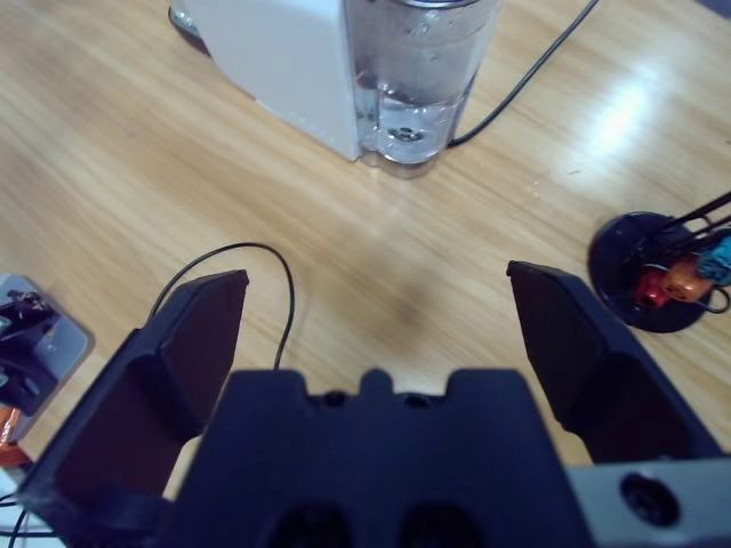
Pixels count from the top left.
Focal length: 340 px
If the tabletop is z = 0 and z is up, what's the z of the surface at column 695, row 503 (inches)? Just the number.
9.6

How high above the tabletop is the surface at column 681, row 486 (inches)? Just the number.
9.5

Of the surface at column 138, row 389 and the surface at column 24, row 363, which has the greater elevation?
surface at column 138, row 389

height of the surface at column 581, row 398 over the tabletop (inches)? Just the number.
8.2

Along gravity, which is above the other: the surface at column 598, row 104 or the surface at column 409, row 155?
surface at column 409, row 155

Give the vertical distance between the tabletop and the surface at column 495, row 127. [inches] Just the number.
0.0

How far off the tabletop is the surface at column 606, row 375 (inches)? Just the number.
8.5

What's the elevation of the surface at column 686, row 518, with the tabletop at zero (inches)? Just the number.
9.7

